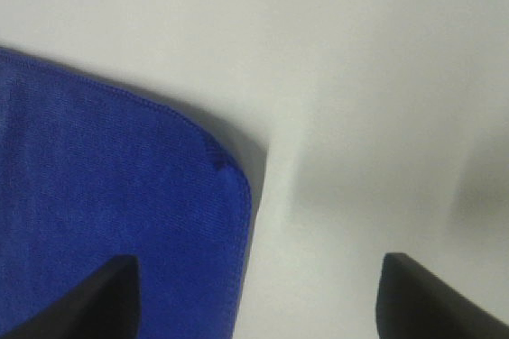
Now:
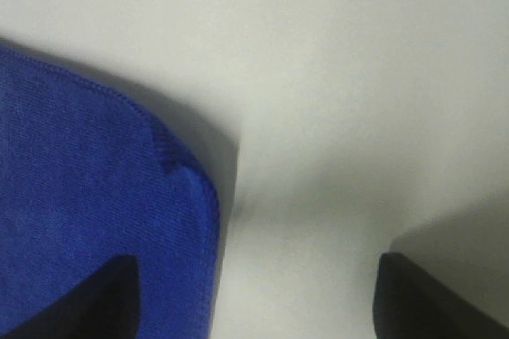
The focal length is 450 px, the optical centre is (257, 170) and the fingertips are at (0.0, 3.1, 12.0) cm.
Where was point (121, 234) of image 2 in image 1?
[164, 226]
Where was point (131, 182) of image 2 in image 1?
[175, 183]
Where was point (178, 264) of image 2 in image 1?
[213, 249]
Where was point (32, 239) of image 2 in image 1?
[81, 234]
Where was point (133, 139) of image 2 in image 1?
[179, 147]
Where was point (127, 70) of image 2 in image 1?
[176, 92]
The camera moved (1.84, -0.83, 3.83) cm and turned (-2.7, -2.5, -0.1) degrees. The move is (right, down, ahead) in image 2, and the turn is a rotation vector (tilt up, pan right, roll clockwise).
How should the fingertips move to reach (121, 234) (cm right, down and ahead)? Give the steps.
In image 1: (164, 226)
Lens distortion: small
Without the rotation = (164, 226) rotated by (2.7, 2.5, 0.1) degrees = (185, 204)
Parallax in x = 185 - 121 = 64 px
Pixels from centre = 185 - 257 = -72 px
Depth = (focal length × move right - pixels from centre × move ahead) / parallax = (450 × 1.84 - (-72) × 3.83) / 64 = (828 - (-275.76)) / 64 = 1103.76 / 64 = 17.2 cm
Right of the camera = (x - centre x) × depth / focal length = (121 - 257) × 17.2 / 450 = -5.2 cm
Down from the camera = (y - centre y) × depth / focal length = (234 - 170) × 17.2 / 450 = 2.4 cm
From the fingertips = (right, down, depth) - fingertips = (-5.2, 2.4, 17.2) - (0.0, 3.1, 12.0) = (-5.2, -0.7, 5.2) cm
Would closing now pinch that exact spot? no
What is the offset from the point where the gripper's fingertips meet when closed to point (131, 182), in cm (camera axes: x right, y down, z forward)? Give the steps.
In image 1: (175, 183)
Lens distortion: small
Without the rotation = (175, 183) rotated by (2.7, 2.5, 0.1) degrees = (195, 162)
Parallax in x = 195 - 131 = 64 px
Pixels from centre = 195 - 257 = -62 px
Depth = (focal length × move right - pixels from centre × move ahead) / parallax = (450 × 1.84 - (-62) × 3.83) / 64 = (828 - (-237.46)) / 64 = 1065.46 / 64 = 16.6 cm
Right of the camera = (x - centre x) × depth / focal length = (131 - 257) × 16.6 / 450 = -4.6 cm
Down from the camera = (y - centre y) × depth / focal length = (182 - 170) × 16.6 / 450 = 0.4 cm
From the fingertips = (right, down, depth) - fingertips = (-4.6, 0.4, 16.6) - (0.0, 3.1, 12.0) = (-4.6, -2.7, 4.6) cm
Would closing now pinch that exact spot? no
